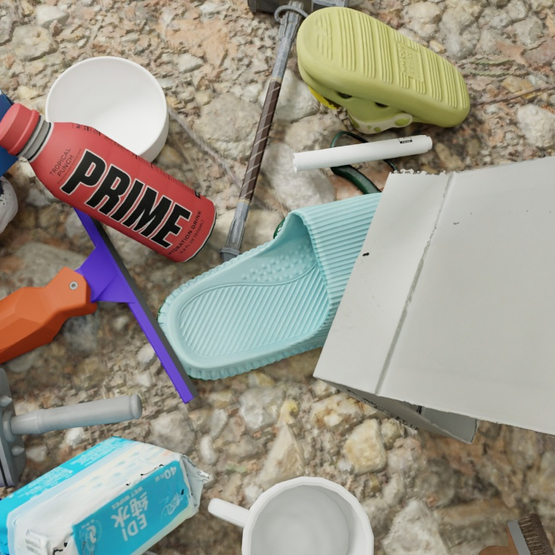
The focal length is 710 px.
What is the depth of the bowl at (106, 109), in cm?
63.3
